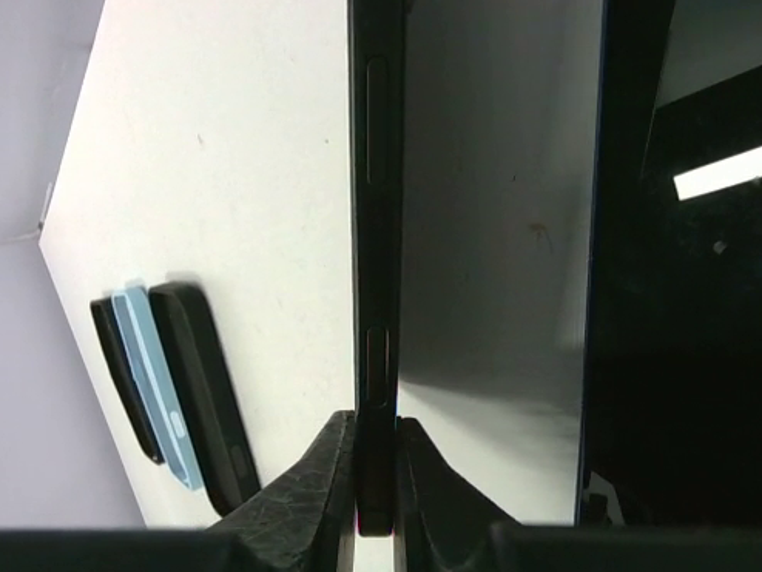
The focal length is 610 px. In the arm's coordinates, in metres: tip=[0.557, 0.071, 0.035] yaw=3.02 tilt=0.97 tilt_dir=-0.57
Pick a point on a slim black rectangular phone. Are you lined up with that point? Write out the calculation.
Slim black rectangular phone: at (102, 309)
Spot straight below the gripper: (450, 396)
Error right in the image ≈ -0.394 m
Error up in the image ≈ -0.115 m (measured parallel to the ground, though from here the point appears above the landing spot)
Image right, in the arm's axes = (cos(yaw), sin(yaw)) = (cos(3.02), sin(3.02)) = (-0.993, 0.121)
Image up, in the arm's axes = (-sin(yaw), cos(yaw)) = (-0.121, -0.993)
Move = error right × image right + error up × image up = -0.394 × (-0.993, 0.121) + (-0.115) × (-0.121, -0.993) = (0.405, 0.067) m
Target = tip + move = (0.557, 0.071) + (0.405, 0.067) = (0.962, 0.138) m
Distance to move = √(0.405² + 0.067²) = 0.411 m
Lined up (within 0.02 m)? 0.411 ≥ 0.02, so no
